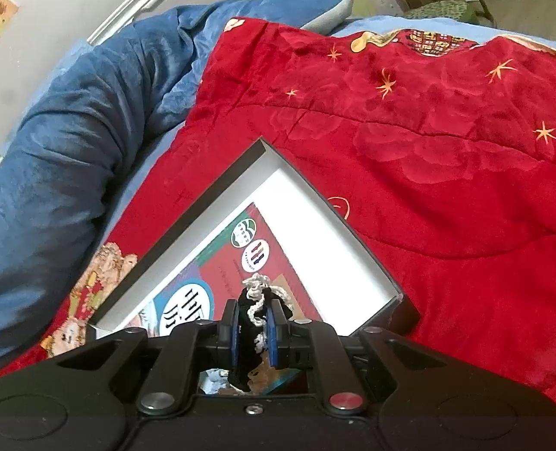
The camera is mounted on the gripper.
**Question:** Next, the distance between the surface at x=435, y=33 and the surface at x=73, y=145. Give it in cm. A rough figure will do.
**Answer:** 62 centimeters

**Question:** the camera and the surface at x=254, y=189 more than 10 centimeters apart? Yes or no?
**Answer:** Yes

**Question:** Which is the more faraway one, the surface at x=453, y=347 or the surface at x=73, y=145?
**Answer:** The surface at x=73, y=145

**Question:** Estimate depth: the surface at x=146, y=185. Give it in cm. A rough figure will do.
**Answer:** 54 centimeters

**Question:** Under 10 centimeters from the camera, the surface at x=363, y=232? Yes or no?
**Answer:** No

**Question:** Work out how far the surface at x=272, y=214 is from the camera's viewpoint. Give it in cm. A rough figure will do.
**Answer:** 28 centimeters

